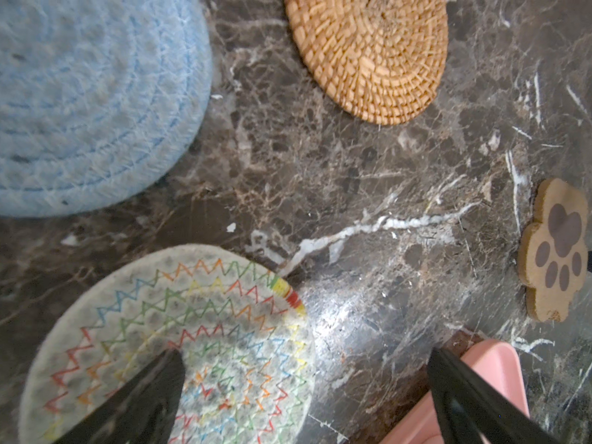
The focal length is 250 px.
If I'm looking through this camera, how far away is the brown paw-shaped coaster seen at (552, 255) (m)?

0.225 meters

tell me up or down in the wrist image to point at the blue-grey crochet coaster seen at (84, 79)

up

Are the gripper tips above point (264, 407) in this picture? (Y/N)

Y

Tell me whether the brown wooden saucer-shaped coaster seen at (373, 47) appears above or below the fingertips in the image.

above

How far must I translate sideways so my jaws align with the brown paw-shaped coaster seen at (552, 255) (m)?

right: 0.223 meters

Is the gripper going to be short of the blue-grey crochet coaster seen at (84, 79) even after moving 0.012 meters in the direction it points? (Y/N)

Y

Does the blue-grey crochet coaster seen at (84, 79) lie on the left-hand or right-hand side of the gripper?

left

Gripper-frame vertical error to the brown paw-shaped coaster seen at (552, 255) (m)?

down: 0.038 meters

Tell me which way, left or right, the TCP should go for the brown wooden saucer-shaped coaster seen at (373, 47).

right

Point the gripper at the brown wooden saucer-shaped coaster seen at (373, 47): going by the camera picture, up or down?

up

